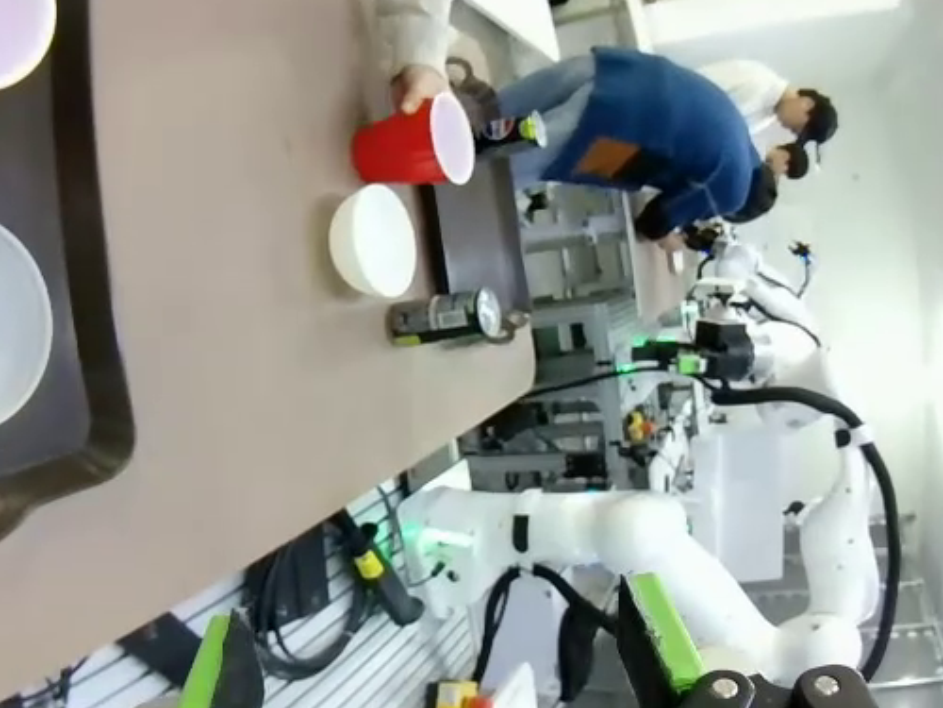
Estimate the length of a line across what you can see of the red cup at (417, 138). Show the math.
True size ≈ 12.9 cm
Edge pixels: (353, 138), (472, 138)
Size in pixels = 472 − 353 = 119 px
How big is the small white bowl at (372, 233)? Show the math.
True size ≈ 10.9 cm
Edge pixels: (372, 185), (372, 295)
Size in pixels = 295 − 185 = 110 px
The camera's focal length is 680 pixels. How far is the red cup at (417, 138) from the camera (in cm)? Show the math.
Depth = focal length × true size / size in pixels = 680 × 12.9 / 119 = 73.7 cm
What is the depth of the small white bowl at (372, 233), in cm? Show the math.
Depth = focal length × true size / size in pixels = 680 × 10.9 / 110 = 67.4 cm
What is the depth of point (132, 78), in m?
0.47
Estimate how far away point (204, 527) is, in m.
0.50
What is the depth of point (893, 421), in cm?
411.0
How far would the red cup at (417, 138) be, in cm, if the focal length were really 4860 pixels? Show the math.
Depth = focal length × true size / size in pixels = 4860 × 12.9 / 119 = 526.8 cm
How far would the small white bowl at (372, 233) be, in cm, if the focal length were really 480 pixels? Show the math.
Depth = focal length × true size / size in pixels = 480 × 10.9 / 110 = 47.6 cm
